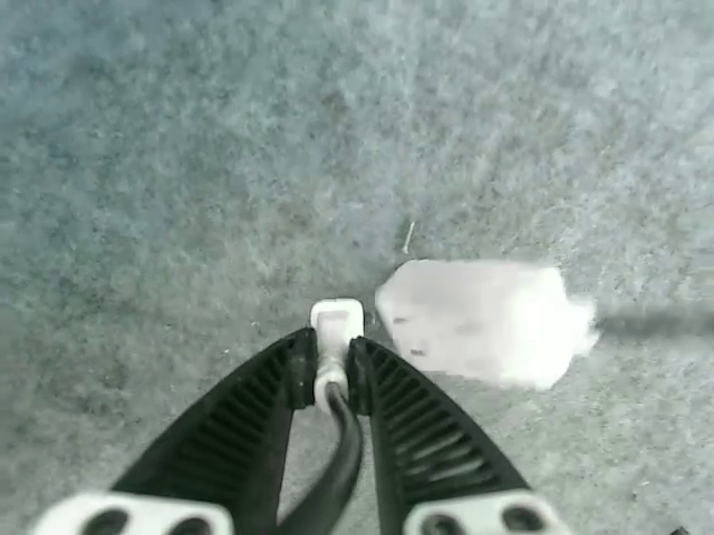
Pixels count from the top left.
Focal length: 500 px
the small white two-prong plug camera distance: 155 millimetres
the white outlet block z-depth: 169 millimetres
the white outlet block length: 79 millimetres
